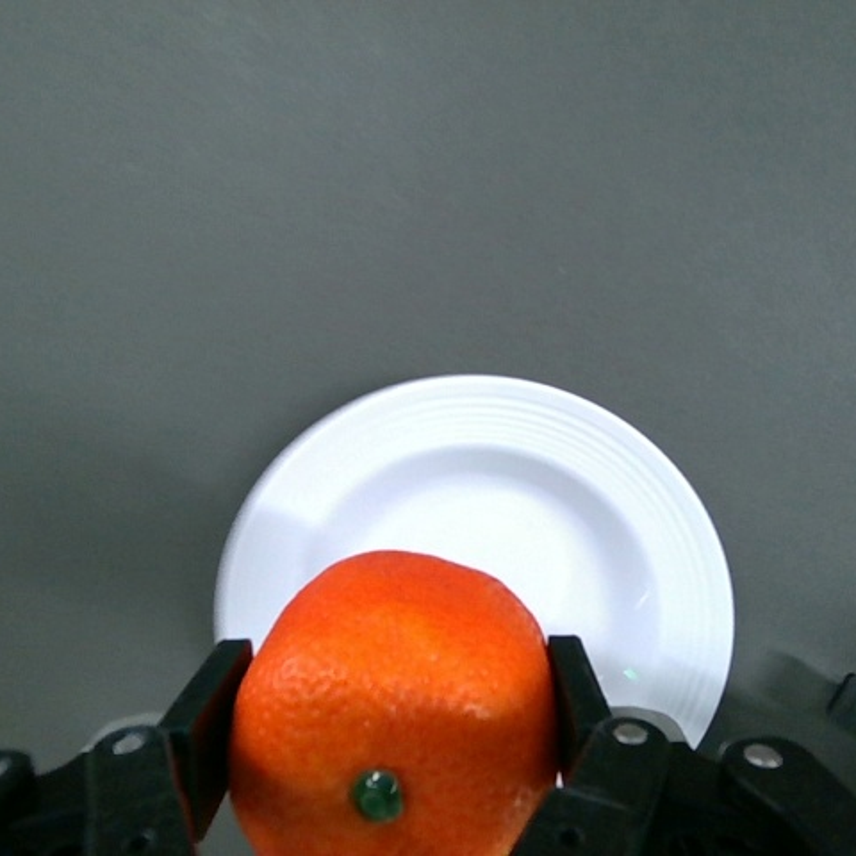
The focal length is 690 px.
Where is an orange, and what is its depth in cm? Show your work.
Location: (402, 669)
Edges: (236, 703), (553, 703)
Apparent size = 553 - 236 = 317 px
Physical size ≈ 5.9 cm
Distance = focal length * physical size / apparent size = 690 * 5.9 / 317 = 12.8 cm
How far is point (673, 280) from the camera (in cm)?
30.4
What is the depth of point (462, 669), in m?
0.122
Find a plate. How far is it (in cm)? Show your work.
Location: (505, 477)
Edges: (257, 483), (730, 590)
Apparent size = sqrt((730 - 257)^2 + (590 - 483)^2) = 485 px
Physical size ≈ 20.4 cm
Distance = focal length * physical size / apparent size = 690 * 20.4 / 485 = 29.0 cm
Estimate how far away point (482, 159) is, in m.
0.301
